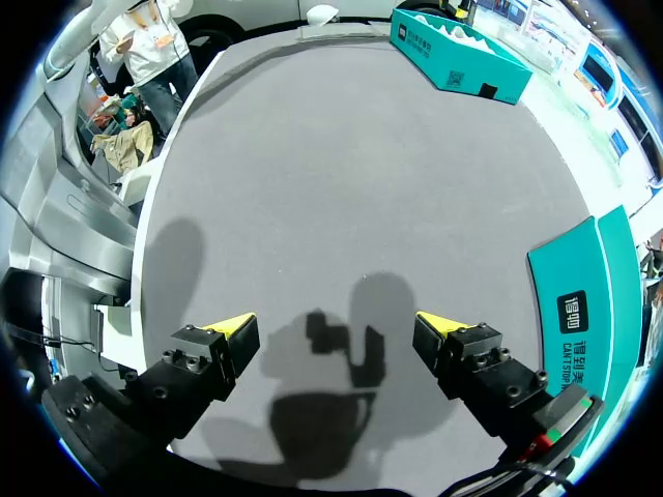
Tell me the distance between the camera and the spot at pixel (192,285). Tell me briefly.

Estimated at 9.8in.

Tell me the distance between the camera and the spot at pixel (321,179). Tell me briefly.

Estimated at 11.6in.

Tell me the distance between the camera and the spot at pixel (399,74). Tell me briefly.

Estimated at 16.1in.

